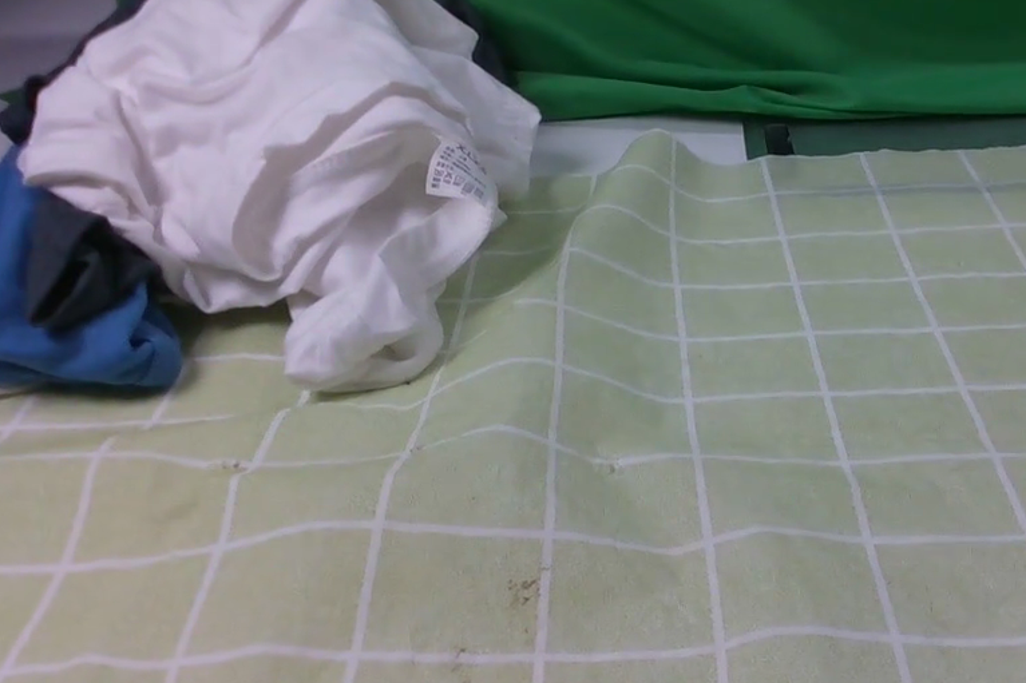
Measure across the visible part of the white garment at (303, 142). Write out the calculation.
Actual span ≈ 16.6 cm
Edge pixels: (134, 17), (463, 261)
Span in the image = √((463 - 134)² + (261 - 17)²) = 410 px
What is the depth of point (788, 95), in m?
0.620
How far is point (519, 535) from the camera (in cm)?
34.1
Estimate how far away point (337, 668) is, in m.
0.309
